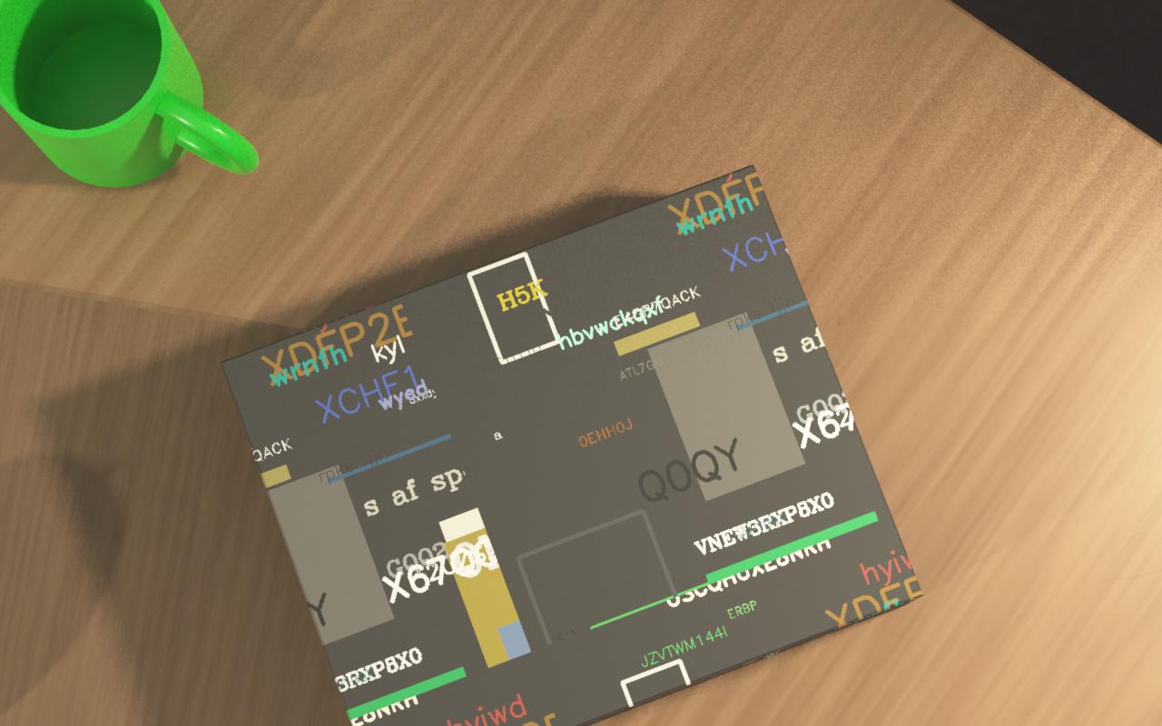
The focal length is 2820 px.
- the box near 574,473–the point at 185,72 distance: 0.213 meters
- the mug near 102,82 distance from lens: 1.110 meters
- estimated depth of the box near 574,473: 1.027 meters
- lens-to-point at 458,536 distance: 1.024 meters
- sensor-to-point at 735,230 distance: 1.039 meters
